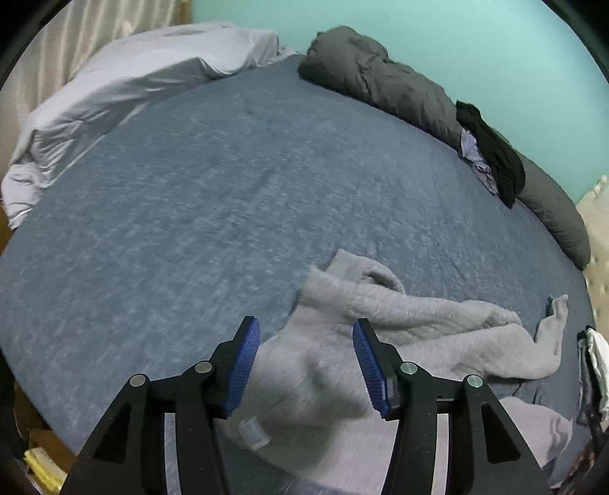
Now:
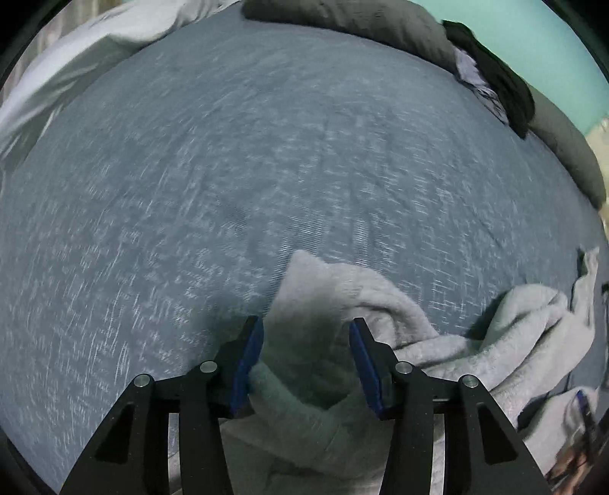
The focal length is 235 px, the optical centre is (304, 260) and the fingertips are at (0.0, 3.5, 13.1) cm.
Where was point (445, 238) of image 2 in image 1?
[422, 264]
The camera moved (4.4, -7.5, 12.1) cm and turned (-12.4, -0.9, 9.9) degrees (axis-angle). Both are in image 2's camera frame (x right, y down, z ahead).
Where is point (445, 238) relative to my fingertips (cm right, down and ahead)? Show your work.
Match in image 1: (422, 264)
Lens distortion: large, but it mostly cancels out here
With the camera's turn undone = (422, 264) rotated by (12.4, 0.9, -9.9) degrees = (425, 191)
Parallax in y = 191 - 238 = -47 px
Pixels from centre = 191 - 260 = -69 px
Depth = (focal length * move down - pixels from centre * move ahead) / parallax = (235 * (-7.5) - (-69) * 12.1) / (-47) = (-1762.5 - (-834.9)) / (-47) = -927.6 / (-47) = 19.7 cm
Right of the camera: about 13.7 cm
Down from the camera: about -2.1 cm
From the fingertips = (right, down, depth) - fingertips = (13.7, -2.1, 19.7) - (0.0, 3.5, 13.1) = (13.7, -5.6, 6.6) cm
Would the fingertips close on that exact spot? no
